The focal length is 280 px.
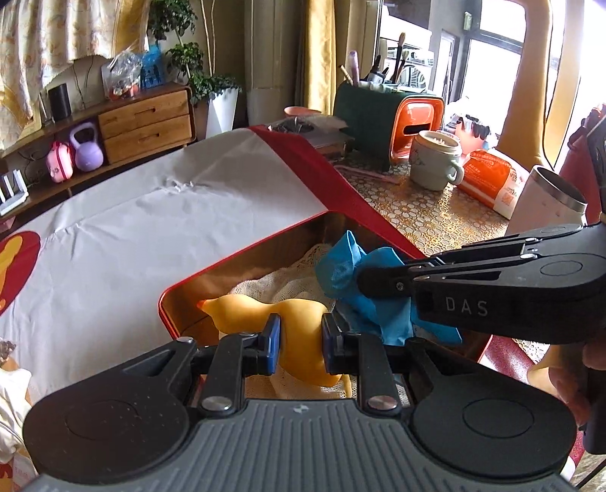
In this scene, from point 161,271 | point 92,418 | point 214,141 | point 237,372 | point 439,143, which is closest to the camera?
point 92,418

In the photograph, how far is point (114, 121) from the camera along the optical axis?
3.437 ft

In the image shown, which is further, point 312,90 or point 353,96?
point 312,90

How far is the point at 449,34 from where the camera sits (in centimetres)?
160.8

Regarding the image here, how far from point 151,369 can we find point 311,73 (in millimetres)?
1511

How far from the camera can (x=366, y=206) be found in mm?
332

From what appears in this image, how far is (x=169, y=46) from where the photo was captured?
1.148 metres

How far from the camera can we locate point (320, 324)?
12.8 centimetres

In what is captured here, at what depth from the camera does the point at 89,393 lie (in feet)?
0.166

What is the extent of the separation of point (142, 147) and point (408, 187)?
4.385 feet

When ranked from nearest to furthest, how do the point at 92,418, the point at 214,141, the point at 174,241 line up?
the point at 92,418 < the point at 174,241 < the point at 214,141

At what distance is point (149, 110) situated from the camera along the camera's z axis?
113.3 centimetres

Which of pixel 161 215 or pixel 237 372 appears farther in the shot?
pixel 161 215

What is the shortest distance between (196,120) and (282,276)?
1428 millimetres

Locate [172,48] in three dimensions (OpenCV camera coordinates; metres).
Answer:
(-0.714, -1.136, 1.162)

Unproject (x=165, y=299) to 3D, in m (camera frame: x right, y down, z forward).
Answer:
(-0.088, 0.032, 0.170)

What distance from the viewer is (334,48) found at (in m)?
1.197

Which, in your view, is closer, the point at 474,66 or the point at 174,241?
the point at 174,241

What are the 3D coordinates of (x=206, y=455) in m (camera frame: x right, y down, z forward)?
(-0.018, 0.038, 0.041)

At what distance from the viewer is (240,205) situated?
356mm

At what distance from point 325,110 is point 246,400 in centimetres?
158.5

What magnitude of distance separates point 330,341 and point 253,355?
0.096ft

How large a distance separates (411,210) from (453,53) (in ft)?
8.230
